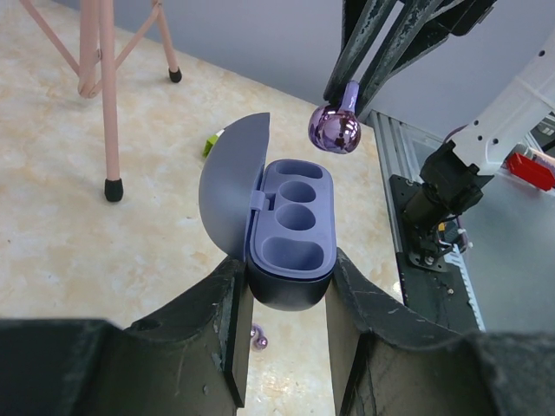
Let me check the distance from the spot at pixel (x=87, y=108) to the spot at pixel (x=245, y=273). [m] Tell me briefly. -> That's roughly 0.502m.
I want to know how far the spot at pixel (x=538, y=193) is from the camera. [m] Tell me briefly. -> It's about 0.870m away.
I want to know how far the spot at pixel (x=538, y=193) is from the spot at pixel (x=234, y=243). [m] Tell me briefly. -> That's roughly 0.987m.
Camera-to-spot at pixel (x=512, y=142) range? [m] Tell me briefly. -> Depth: 0.465m.
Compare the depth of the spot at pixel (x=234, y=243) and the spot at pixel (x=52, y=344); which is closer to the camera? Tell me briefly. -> Should be the spot at pixel (x=52, y=344).
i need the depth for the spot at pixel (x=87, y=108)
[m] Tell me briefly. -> The spot at pixel (x=87, y=108) sits about 0.519m away.
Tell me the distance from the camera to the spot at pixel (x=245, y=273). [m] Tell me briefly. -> Roughly 0.114m from the viewpoint.
